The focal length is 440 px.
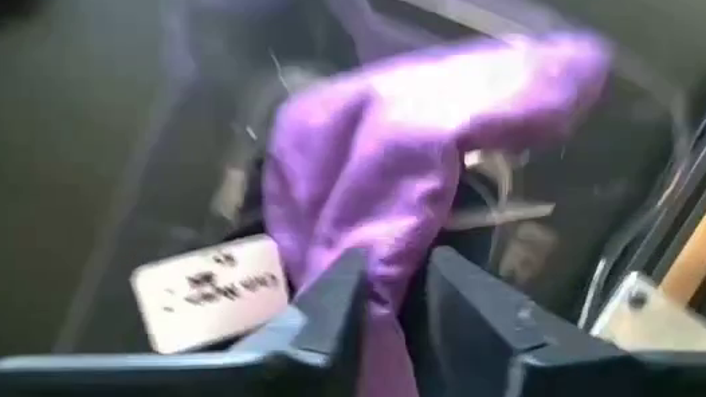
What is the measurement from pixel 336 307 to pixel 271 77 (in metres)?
0.19

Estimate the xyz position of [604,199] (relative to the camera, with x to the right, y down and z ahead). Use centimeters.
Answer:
(14.7, 0.0, 25.2)

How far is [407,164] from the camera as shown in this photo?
0.378 ft

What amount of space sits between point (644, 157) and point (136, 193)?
0.946ft

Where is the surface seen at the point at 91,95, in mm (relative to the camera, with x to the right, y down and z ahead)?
(-136, -53, 227)

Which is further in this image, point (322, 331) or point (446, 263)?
point (446, 263)

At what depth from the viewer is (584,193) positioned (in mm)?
251

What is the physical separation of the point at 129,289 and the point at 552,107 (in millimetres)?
214

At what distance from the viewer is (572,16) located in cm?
25.3

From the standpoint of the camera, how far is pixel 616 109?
0.834ft

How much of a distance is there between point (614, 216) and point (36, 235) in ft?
1.03

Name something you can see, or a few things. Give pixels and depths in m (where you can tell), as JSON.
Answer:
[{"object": "purple towel", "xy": [419, 149], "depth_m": 0.114}, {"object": "white tag", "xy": [211, 290]}]

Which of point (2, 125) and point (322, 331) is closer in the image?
point (322, 331)

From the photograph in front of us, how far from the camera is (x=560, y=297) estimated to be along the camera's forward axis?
9.58 inches

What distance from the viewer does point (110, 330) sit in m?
0.23

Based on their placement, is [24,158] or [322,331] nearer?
[322,331]

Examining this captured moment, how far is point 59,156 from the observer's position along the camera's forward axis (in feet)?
0.74

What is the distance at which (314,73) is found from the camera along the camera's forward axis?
238 mm
